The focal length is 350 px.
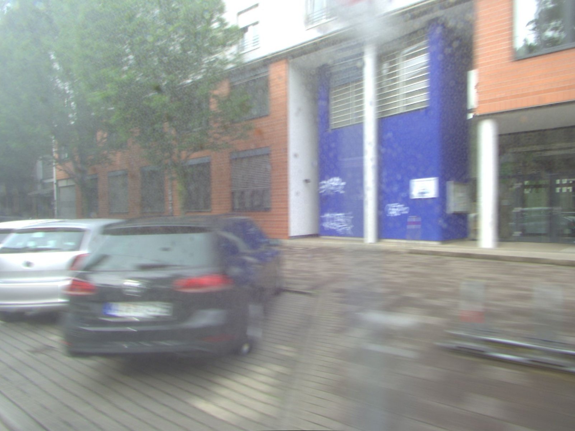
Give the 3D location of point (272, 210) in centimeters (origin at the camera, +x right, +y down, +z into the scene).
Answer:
(-58, -21, 1443)

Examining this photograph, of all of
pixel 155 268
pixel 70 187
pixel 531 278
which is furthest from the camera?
pixel 70 187

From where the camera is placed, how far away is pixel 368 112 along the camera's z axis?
1810 mm

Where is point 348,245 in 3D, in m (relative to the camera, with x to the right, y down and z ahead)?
(2.16, 1.02, 12.35)

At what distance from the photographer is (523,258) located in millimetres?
7993

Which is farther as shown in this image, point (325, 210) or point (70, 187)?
point (70, 187)

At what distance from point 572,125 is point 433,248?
225 inches

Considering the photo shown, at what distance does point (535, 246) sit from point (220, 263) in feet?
35.8

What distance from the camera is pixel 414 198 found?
450 inches

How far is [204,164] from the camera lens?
56.4ft

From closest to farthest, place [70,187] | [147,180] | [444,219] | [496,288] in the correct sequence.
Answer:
[496,288], [444,219], [147,180], [70,187]

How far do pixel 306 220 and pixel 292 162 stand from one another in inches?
96.0

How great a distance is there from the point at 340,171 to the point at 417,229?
169 inches

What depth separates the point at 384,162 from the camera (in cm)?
1229

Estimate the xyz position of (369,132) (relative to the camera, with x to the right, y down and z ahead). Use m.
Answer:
(0.45, -0.44, 1.93)

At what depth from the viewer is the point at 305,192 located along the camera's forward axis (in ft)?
49.3

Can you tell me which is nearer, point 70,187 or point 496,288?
point 496,288

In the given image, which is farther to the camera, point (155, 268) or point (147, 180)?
point (147, 180)

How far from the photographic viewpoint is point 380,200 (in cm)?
1243

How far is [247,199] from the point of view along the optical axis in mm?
15976

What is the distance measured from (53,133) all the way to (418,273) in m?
17.4

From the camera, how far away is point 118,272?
3.07 m

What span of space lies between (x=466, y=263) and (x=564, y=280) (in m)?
2.15
